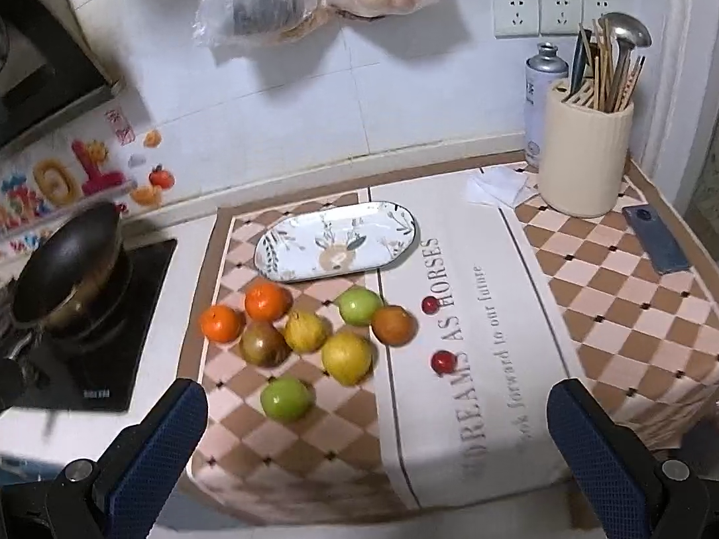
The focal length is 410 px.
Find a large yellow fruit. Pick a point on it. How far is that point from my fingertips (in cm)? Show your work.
Where the fingertips would meet: at (380, 376), depth ≈ 12.9 cm
Large yellow fruit: at (344, 353), depth ≈ 50.6 cm
Forward = object depth - fingertip depth = 50.6 - 12.9 = 37.7 cm
Right of the fingertips ≈ -4.2 cm
Down from the fingertips ≈ 7.7 cm
Distance = √(forward² + right² + down²) = √(37.7² + (-4.2)² + 7.7²) = 38.7 cm
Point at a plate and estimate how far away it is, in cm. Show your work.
Pixel: (363, 237)
Opposite edges: (255, 255), (416, 228)
Apparent span = √((416 - 255)² + (255 - 228)²) = 163 px
Real span ≈ 28.4 cm
Distance from the camera = focal length · real span / apparent span = 410 · 28.4 / 163 = 71.4 cm
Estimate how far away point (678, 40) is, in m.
0.51
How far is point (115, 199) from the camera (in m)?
0.81
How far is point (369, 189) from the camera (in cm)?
80.4
